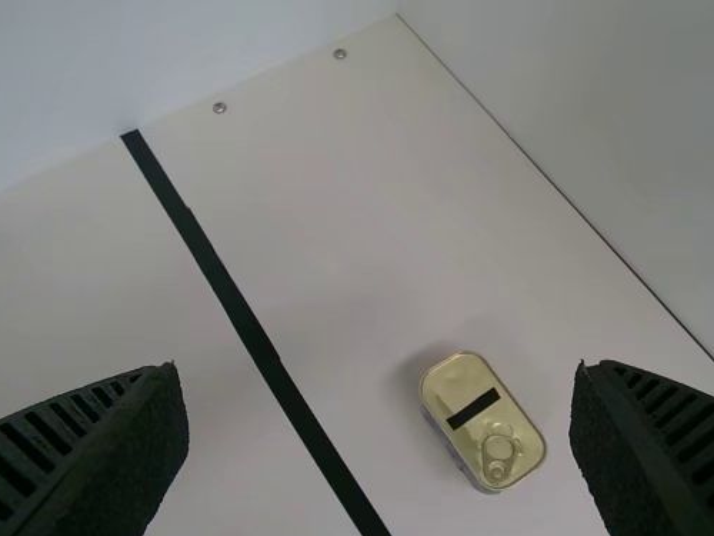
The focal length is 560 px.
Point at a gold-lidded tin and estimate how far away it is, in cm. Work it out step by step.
Position in the image: (496, 446)
Opposite edges: (435, 365), (520, 478)
Span in the image = √((520 - 435)² + (478 - 365)²) = 141 px
True span ≈ 10.0 cm
Distance = focal length · true span / span in the image = 560 · 10.0 / 141 = 39.7 cm
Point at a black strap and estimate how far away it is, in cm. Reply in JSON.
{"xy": [257, 343], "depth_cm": 46.7}
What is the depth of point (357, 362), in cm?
46.3
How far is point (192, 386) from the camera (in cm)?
45.1
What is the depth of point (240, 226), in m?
0.510
